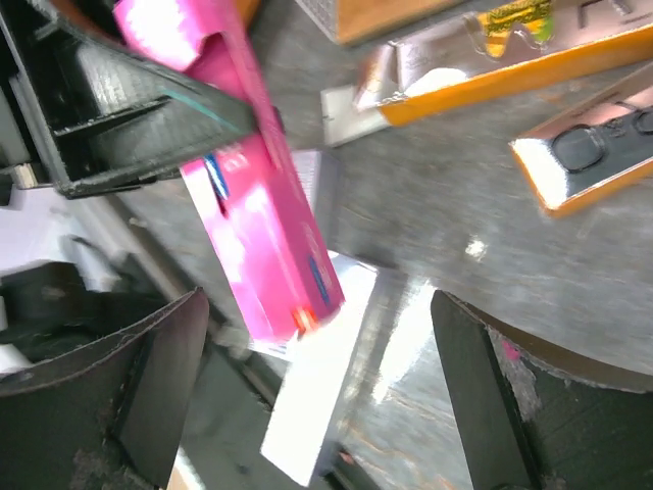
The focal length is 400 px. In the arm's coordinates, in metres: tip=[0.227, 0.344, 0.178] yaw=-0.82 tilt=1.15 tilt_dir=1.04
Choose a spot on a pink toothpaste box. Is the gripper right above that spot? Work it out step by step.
Pink toothpaste box: at (246, 191)
Going straight down, the gripper lands at: (444, 312)
Error right in the picture ≈ -0.028 m
Error up in the picture ≈ 0.046 m
Picture right, in the arm's axes = (cos(yaw), sin(yaw)) = (cos(-0.82), sin(-0.82)) = (0.682, -0.731)
Picture up, in the arm's axes = (-sin(yaw), cos(yaw)) = (0.731, 0.682)
Move = error right × picture right + error up × picture up = -0.028 × (0.682, -0.731) + 0.046 × (0.731, 0.682) = (0.015, 0.052) m
New position = tip + move = (0.227, 0.344) + (0.015, 0.052) = (0.242, 0.396) m
Distance to move = √(0.015² + 0.052²) = 0.054 m
Lined up (within 0.02 m)? 0.054 ≥ 0.02, so no
